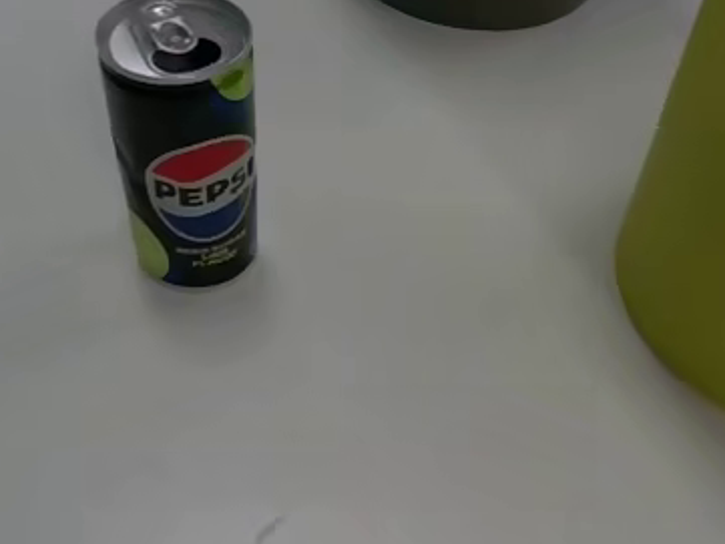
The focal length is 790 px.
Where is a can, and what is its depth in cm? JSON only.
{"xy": [177, 87], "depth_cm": 24.8}
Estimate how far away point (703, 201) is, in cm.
26.6
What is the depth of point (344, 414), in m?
0.298
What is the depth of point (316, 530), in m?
0.270
